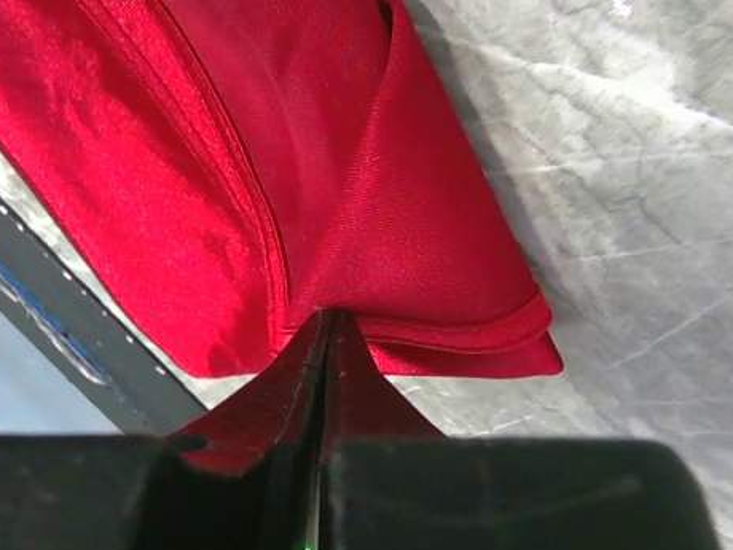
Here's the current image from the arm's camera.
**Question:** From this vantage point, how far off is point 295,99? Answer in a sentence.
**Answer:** Point 295,99 appears at a camera distance of 133 millimeters.

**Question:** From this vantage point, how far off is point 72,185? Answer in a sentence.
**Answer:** Point 72,185 appears at a camera distance of 198 millimeters.

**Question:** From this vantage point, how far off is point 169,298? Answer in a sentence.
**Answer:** Point 169,298 appears at a camera distance of 213 millimeters.

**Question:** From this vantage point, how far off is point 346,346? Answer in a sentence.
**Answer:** Point 346,346 appears at a camera distance of 119 millimeters.

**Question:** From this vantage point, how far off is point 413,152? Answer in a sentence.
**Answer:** Point 413,152 appears at a camera distance of 123 millimeters.

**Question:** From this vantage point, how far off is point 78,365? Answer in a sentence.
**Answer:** Point 78,365 appears at a camera distance of 341 millimeters.

